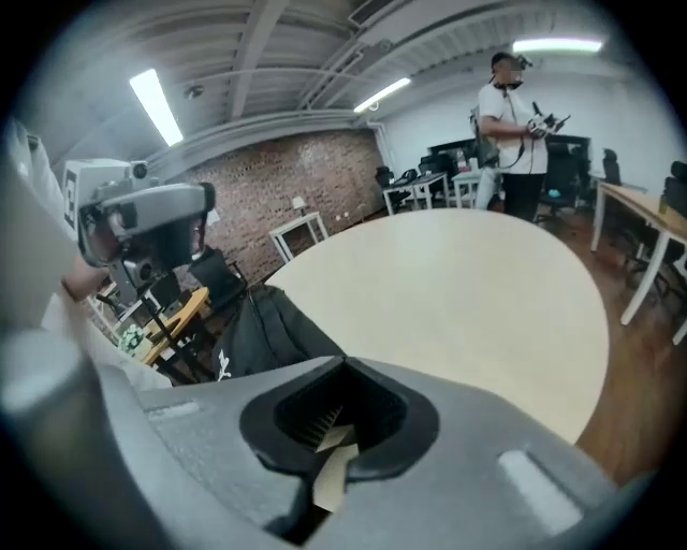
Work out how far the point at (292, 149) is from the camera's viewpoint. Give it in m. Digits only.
2.612
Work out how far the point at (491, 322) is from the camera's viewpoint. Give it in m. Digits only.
0.207
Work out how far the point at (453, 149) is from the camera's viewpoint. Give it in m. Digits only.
2.797
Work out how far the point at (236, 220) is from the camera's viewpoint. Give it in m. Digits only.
2.378
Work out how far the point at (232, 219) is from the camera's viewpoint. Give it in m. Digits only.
2.327
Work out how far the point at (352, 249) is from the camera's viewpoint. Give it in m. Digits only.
0.640
